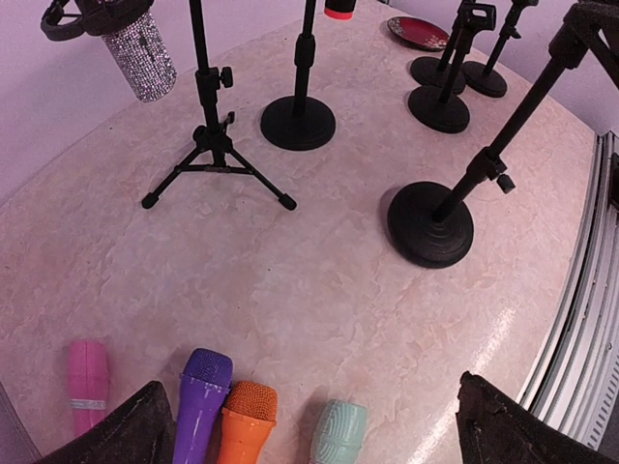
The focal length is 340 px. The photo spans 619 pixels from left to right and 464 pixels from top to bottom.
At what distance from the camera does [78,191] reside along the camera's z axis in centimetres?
40.5

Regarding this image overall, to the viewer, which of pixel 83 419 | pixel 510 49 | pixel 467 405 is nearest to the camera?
pixel 467 405

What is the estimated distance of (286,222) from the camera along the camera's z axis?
1.327ft

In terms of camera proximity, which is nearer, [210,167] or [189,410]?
[189,410]

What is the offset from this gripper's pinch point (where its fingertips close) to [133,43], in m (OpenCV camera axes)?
(-0.120, -0.179, 0.091)

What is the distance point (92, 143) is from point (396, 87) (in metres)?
0.524

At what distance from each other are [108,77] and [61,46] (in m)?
0.103

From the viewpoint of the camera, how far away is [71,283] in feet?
1.116

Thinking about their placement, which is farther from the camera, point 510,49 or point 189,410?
point 510,49

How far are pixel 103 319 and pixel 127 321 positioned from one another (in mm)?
32

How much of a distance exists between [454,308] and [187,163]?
354 mm

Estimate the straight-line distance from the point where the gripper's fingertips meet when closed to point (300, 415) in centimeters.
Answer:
24.0

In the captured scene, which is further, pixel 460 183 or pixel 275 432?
pixel 460 183

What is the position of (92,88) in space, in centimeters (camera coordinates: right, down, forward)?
(-33.3, -22.0, 41.6)

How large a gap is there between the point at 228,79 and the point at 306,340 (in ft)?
0.899

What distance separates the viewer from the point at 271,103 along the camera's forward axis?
492 millimetres

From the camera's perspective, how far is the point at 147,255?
368 millimetres

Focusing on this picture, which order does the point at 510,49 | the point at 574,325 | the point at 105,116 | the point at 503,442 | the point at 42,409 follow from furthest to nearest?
1. the point at 510,49
2. the point at 105,116
3. the point at 574,325
4. the point at 42,409
5. the point at 503,442

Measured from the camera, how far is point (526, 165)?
1.639 feet

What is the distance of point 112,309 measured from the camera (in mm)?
332

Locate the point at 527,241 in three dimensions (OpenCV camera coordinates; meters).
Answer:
(0.309, 0.012, 0.420)

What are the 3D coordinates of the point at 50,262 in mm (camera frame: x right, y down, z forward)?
(-333, 38, 350)

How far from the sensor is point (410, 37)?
2.227 feet

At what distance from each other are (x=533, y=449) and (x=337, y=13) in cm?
38.9

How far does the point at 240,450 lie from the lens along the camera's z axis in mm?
243

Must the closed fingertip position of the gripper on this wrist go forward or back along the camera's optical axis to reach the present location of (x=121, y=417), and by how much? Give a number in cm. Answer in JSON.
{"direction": "back", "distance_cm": 2.5}

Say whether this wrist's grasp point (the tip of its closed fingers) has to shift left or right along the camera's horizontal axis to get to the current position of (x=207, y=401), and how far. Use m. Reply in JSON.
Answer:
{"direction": "left", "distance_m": 0.089}
